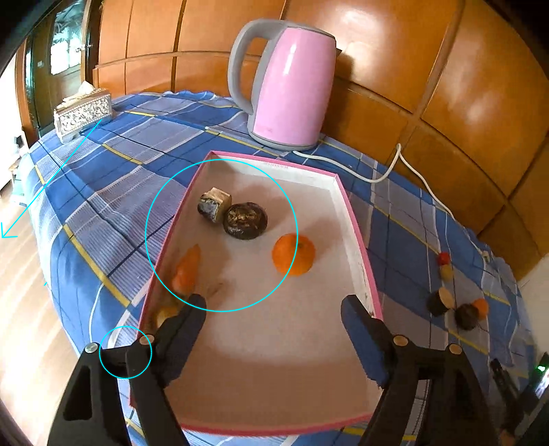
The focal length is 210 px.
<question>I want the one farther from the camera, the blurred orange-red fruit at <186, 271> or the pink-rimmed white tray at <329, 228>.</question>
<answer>The pink-rimmed white tray is further.</answer>
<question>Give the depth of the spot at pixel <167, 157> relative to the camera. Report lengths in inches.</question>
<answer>I'd say 11.6 inches.</answer>
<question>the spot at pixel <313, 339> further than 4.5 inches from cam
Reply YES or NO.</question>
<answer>YES</answer>
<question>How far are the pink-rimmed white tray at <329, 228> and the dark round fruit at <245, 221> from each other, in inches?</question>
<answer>Close to 4.2 inches.</answer>
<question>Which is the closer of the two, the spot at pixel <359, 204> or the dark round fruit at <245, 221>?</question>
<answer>The dark round fruit at <245, 221>.</answer>
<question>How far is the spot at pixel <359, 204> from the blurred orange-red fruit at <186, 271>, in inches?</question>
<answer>Roughly 10.4 inches.</answer>
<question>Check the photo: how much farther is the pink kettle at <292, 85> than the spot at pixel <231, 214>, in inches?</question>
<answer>I'd say 2.8 inches.</answer>
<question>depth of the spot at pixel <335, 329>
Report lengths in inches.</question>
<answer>It's roughly 6.7 inches from the lens.</answer>
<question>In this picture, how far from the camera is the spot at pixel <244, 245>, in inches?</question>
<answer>Estimated at 8.2 inches.</answer>
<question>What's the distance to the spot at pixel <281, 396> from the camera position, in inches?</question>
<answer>5.0 inches, roughly.</answer>
